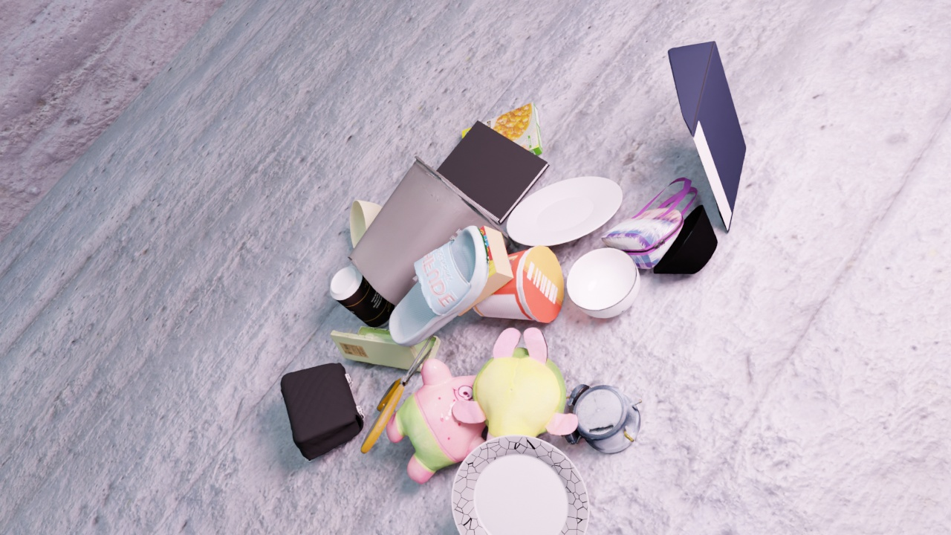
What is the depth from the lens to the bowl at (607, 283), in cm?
107.1
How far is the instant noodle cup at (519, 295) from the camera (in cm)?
113.1
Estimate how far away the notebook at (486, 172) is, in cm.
134.6
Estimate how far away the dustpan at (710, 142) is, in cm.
104.7
